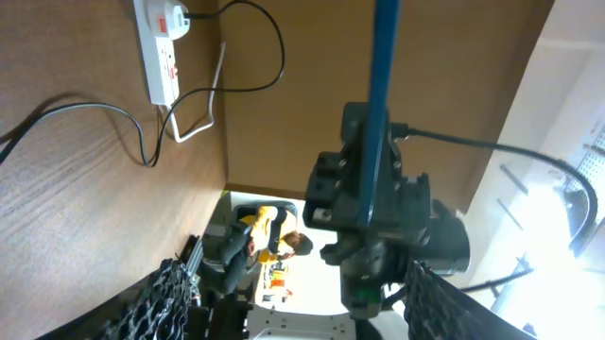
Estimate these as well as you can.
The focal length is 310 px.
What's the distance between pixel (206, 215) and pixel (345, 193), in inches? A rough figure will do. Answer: Somewhere around 26 in.
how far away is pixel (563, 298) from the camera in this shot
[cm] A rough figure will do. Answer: Estimated at 205 cm.
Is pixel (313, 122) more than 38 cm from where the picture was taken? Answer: yes
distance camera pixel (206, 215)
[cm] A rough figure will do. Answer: 81 cm or so.
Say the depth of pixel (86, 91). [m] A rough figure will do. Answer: Maybe 0.34 m.
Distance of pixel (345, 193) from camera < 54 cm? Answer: yes
